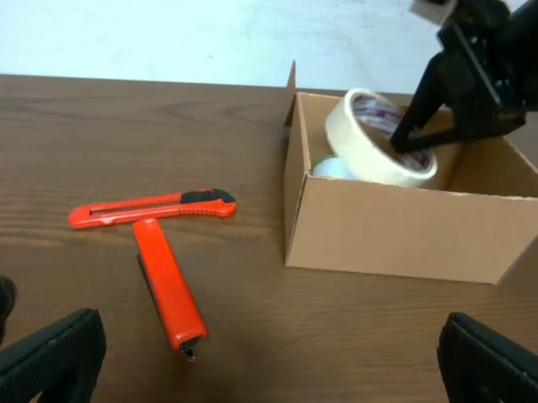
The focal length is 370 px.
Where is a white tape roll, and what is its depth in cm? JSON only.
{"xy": [363, 107], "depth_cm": 31.6}
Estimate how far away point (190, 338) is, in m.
0.223
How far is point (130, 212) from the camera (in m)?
0.332
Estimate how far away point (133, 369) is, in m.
0.231
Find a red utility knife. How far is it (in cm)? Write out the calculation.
Position in the image: (211, 201)
Opposite edges: (69, 215), (235, 201)
Apparent size = sqrt((235 - 69)^2 + (215 - 201)^2) = 167 px
True size ≈ 14.7 cm
Distance = focal length * true size / apparent size = 370 * 14.7 / 167 = 32.6 cm
